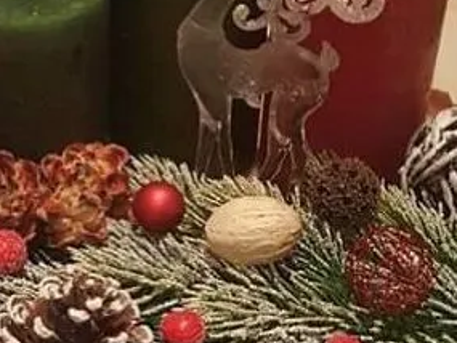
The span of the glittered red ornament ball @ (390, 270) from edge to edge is 3.0 centimeters.
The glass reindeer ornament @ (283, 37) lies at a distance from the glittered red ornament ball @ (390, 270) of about 9.1 centimeters.
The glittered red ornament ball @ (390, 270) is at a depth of 75.5 centimeters.
